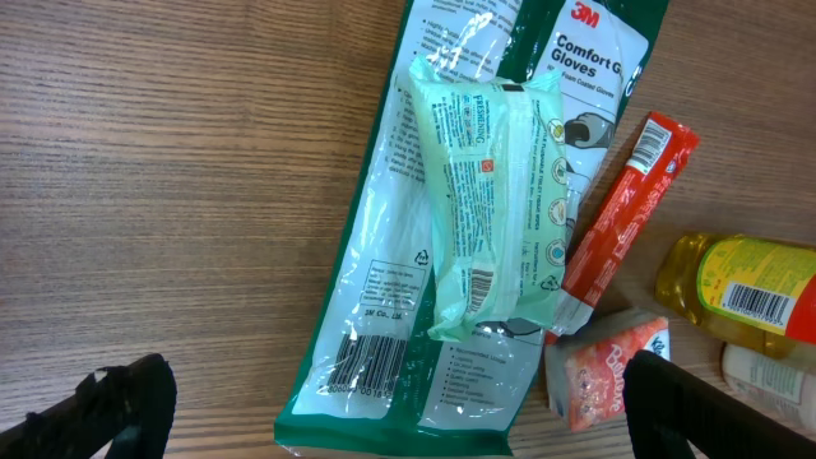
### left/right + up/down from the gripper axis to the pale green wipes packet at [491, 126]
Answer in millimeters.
Right by 36 millimeters and up by 34 millimeters.

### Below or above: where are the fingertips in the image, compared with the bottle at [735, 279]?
Below.

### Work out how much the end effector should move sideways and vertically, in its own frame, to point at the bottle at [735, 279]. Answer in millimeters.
Right by 183 millimeters and down by 54 millimeters.

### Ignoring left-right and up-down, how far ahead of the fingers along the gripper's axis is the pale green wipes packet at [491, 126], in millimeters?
About 109 millimeters.

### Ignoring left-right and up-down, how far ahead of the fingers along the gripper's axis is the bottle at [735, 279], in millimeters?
About 125 millimeters.

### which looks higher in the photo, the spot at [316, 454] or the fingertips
The fingertips.

